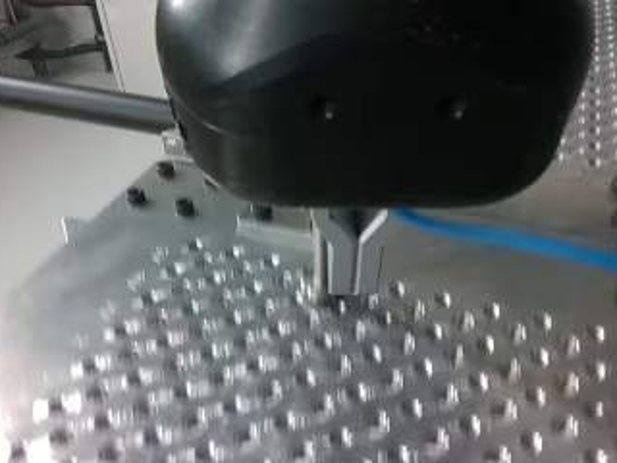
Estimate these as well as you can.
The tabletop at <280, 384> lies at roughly 21.7 centimetres from the camera.
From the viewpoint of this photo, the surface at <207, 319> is 24.5 centimetres away.
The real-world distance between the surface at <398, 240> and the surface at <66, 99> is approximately 33.9 centimetres.
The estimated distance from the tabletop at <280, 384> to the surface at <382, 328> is 4.9 centimetres.
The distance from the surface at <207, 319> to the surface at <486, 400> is 11.5 centimetres.
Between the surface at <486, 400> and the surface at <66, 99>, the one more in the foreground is the surface at <486, 400>.
